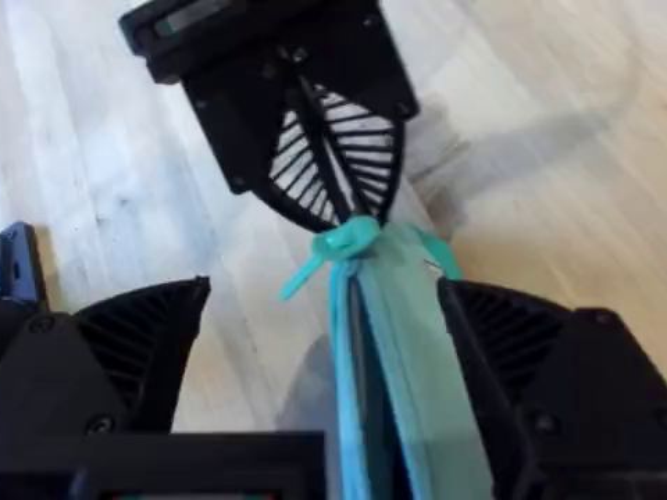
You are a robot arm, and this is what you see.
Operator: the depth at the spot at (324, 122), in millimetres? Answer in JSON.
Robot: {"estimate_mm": 211}
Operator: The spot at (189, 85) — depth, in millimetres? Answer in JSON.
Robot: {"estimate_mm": 200}
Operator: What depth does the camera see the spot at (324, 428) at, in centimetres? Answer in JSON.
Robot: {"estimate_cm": 29.7}
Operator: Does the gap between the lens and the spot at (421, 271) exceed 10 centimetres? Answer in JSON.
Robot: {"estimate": true}
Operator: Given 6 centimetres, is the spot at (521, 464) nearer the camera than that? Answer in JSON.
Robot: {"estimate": false}
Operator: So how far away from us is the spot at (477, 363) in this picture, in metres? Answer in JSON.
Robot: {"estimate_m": 0.142}
